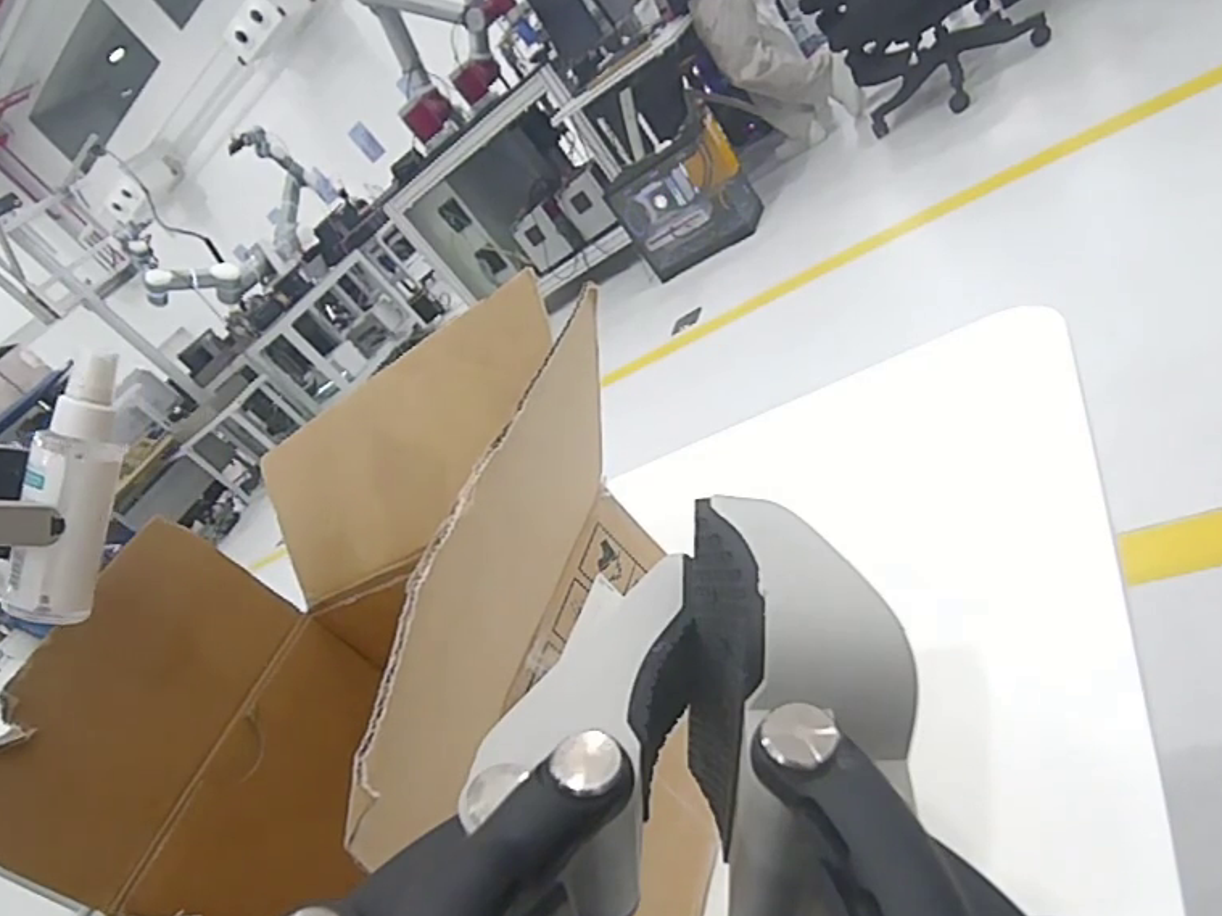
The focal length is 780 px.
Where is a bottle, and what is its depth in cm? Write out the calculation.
Pixel: (76, 462)
Opposite edges: (43, 622), (96, 355)
Size in pixels = sqrt((96 - 43)^2 + (622 - 355)^2) = 272 px
True size ≈ 13.7 cm
Depth = focal length * true size / size in pixels = 780 * 13.7 / 272 = 39.3 cm
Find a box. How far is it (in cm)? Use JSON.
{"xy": [211, 757], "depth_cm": 49.4}
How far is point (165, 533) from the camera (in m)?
0.515
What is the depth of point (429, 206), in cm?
379.8
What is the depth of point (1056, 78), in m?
2.342
